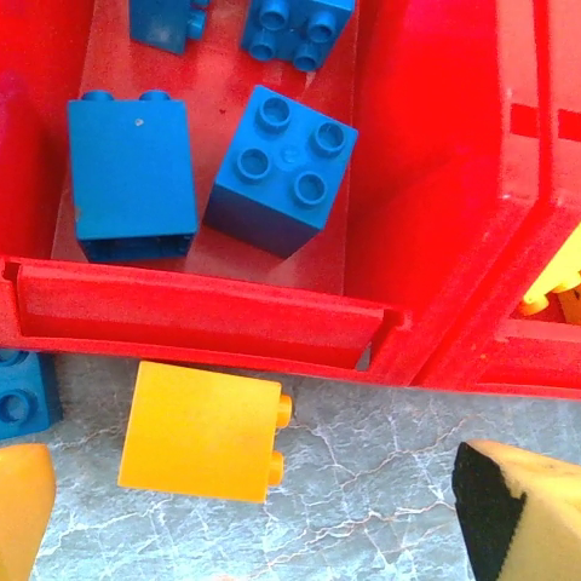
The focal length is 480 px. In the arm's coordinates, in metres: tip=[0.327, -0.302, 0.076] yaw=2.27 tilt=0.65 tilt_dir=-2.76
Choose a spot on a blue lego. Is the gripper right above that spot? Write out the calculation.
Blue lego: pixel (131, 156)
Going straight down, the gripper lands at: (223, 446)
Gap right in the image ≈ -0.025 m
Gap up in the image ≈ 0.076 m
Image right, in the arm's axes = (cos(yaw), sin(yaw)) = (cos(2.27), sin(2.27)) = (-0.644, 0.765)
Image up, in the arm's axes = (-sin(yaw), cos(yaw)) = (-0.765, -0.644)
Move = gap right × image right + gap up × image up = -0.025 × (-0.644, 0.765) + 0.076 × (-0.765, -0.644) = (-0.042, -0.068) m
Goal = tip + move = (0.327, -0.302) + (-0.042, -0.068) = (0.285, -0.370) m
Distance to move = √((-0.042)² + (-0.068)²) = 0.080 m
Lined up (within 0.02 m)? 0.080 ≥ 0.02, so no
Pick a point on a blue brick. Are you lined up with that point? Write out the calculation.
Blue brick: pixel (281, 172)
Going straight down, the gripper lands at: (223, 446)
Gap right in the image ≈ 0.014 m
Gap up in the image ≈ 0.072 m
Image right, in the arm's axes = (cos(yaw), sin(yaw)) = (cos(2.27), sin(2.27)) = (-0.644, 0.765)
Image up, in the arm's axes = (-sin(yaw), cos(yaw)) = (-0.765, -0.644)
Move = gap right × image right + gap up × image up = 0.014 × (-0.644, 0.765) + 0.072 × (-0.765, -0.644) = (-0.064, -0.036) m
Goal = tip + move = (0.327, -0.302) + (-0.064, -0.036) = (0.263, -0.338) m
Distance to move = √((-0.064)² + (-0.036)²) = 0.073 m
Lined up (within 0.02 m)? 0.073 ≥ 0.02, so no
